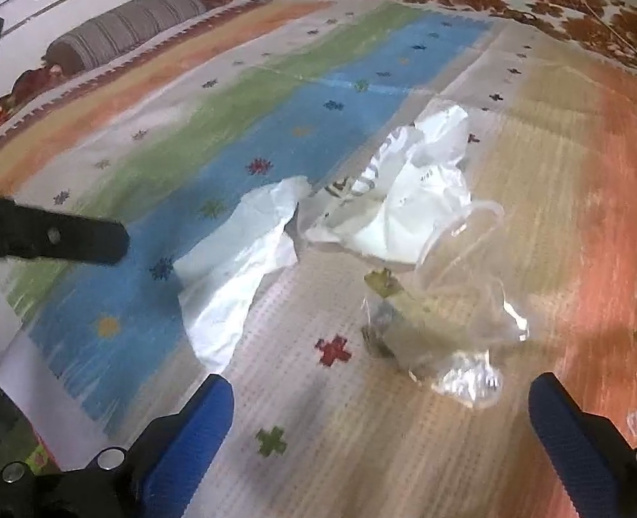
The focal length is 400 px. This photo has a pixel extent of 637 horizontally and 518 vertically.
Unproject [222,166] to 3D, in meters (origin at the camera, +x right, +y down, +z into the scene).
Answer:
(-0.086, -0.081, 0.339)

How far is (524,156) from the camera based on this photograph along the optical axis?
305 mm

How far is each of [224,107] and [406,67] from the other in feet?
0.759

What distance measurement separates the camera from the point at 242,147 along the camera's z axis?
1.163ft

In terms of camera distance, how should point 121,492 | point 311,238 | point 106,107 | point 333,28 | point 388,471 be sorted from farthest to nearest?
point 333,28, point 106,107, point 311,238, point 388,471, point 121,492

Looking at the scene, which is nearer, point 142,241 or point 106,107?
point 142,241

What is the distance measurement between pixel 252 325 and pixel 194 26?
805 millimetres

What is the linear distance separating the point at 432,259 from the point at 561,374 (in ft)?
0.354

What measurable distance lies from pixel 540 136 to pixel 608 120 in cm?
12.7

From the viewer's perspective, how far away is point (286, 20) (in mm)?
661

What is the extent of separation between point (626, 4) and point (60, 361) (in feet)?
3.948

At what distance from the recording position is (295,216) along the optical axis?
0.272 m

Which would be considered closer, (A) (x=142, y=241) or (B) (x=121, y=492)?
(B) (x=121, y=492)

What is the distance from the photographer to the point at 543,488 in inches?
5.55

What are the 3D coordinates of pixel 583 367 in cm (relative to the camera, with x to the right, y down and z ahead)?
(14.9, 6.2, 18.2)

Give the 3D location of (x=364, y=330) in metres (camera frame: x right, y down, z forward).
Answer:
(0.025, 0.039, 0.214)

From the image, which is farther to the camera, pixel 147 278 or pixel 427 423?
pixel 147 278

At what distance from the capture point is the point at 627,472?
0.052 meters

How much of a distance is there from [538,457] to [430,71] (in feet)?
1.446

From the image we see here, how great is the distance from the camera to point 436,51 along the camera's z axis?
1.604ft

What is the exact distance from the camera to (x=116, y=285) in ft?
0.856

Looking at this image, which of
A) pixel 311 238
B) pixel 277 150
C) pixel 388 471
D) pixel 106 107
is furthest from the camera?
pixel 106 107

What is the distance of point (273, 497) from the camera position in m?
0.157
